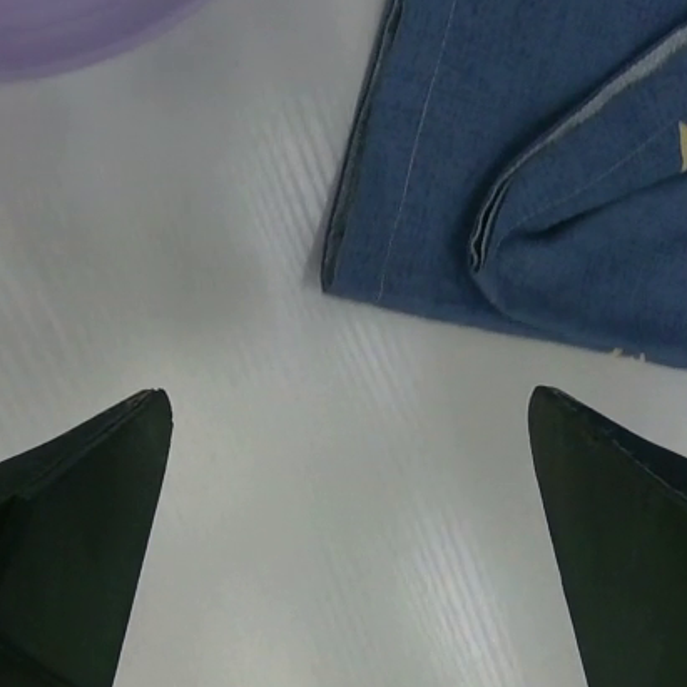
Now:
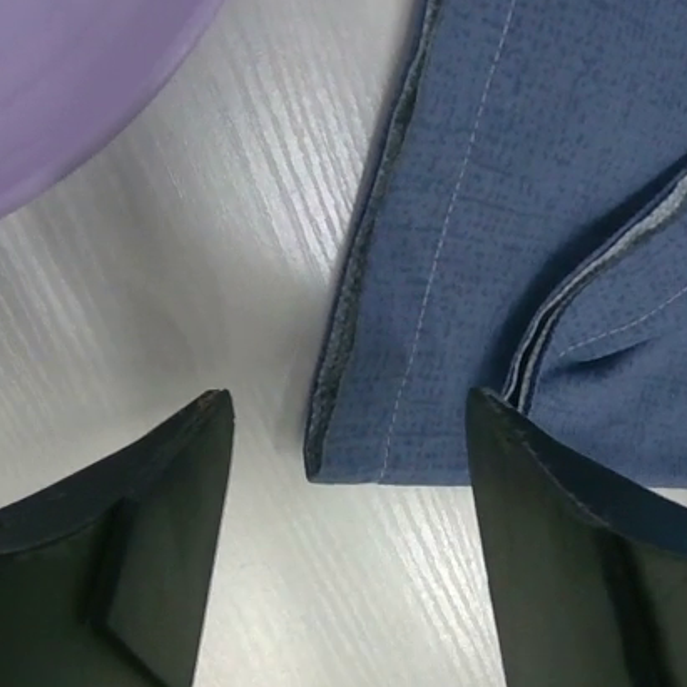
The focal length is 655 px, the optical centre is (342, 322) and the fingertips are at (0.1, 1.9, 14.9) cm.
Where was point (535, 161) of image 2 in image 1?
[490, 66]
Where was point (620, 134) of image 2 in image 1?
[554, 51]
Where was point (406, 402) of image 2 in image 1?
[398, 243]
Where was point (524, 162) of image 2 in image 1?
[481, 67]
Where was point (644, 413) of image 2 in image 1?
[589, 284]
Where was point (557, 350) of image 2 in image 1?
[514, 218]
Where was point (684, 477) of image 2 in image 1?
[626, 343]
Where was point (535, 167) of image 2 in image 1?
[490, 71]
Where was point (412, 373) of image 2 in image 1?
[401, 219]
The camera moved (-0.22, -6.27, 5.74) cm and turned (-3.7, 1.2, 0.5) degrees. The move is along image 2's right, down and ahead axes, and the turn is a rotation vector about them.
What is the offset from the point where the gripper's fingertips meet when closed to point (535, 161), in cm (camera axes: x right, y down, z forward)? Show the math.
Match in image 1: (490, 66)
Lens distortion: small
With the camera's turn undone = (490, 66) rotated by (3.7, -1.2, -0.5) degrees = (477, 16)
Disparity in y = 16 - 161 = -145 px
Pixels from centre = 16 - 322 = -306 px
Depth = (focal length · move down - pixels from centre · move ahead) / disparity = (655 · (-6.27) - (-306) · 5.74) / (-145) = (-4106.85 - (-1756.44)) / (-145) = -2350.41 / (-145) = 16.2 cm
Right of the camera = (x - centre x) · depth / focal length = (535 - 342) · 16.2 / 655 = 4.8 cm
Down from the camera = (y - centre y) · depth / focal length = (161 - 322) · 16.2 / 655 = -4.0 cm
Offset = (right, down, depth) - fingertips = (4.8, -4.0, 16.2) - (0.1, 1.9, 14.9) = (4.7, -5.9, 1.3) cm
Between the fingers? no
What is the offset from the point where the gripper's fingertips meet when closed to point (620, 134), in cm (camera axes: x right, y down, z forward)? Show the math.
Match in image 1: (554, 51)
Lens distortion: small
With the camera's turn undone = (554, 51) rotated by (3.7, -1.2, -0.5) degrees = (542, 0)
Disparity in y = 0 - 134 = -134 px
Pixels from centre = 0 - 322 = -322 px
Depth = (focal length · move down - pixels from centre · move ahead) / disparity = (655 · (-6.27) - (-322) · 5.74) / (-134) = (-4106.85 - (-1848.28)) / (-134) = -2258.57 / (-134) = 16.9 cm
Right of the camera = (x - centre x) · depth / focal length = (620 - 342) · 16.9 / 655 = 7.2 cm
Down from the camera = (y - centre y) · depth / focal length = (134 - 322) · 16.9 / 655 = -4.9 cm
Offset = (right, down, depth) - fingertips = (7.2, -4.9, 16.9) - (0.1, 1.9, 14.9) = (7.1, -6.8, 2.0) cm
Between the fingers? no
